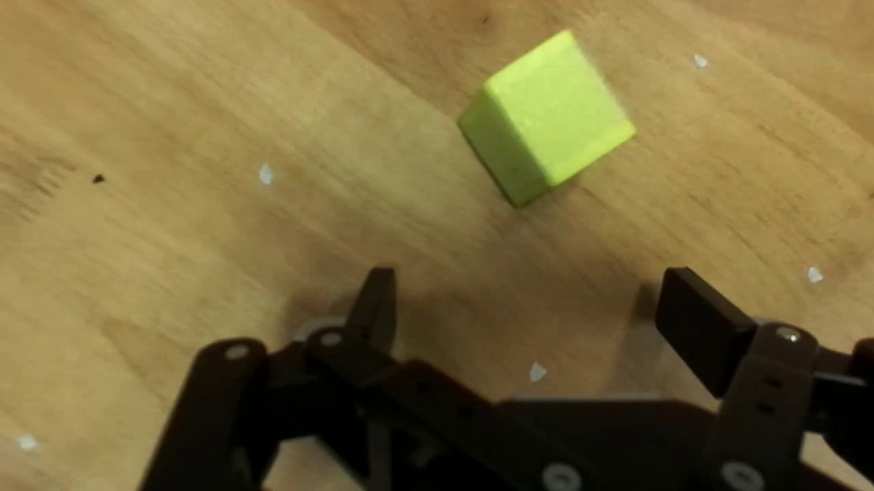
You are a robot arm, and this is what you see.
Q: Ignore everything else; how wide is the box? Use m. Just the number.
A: 0.043
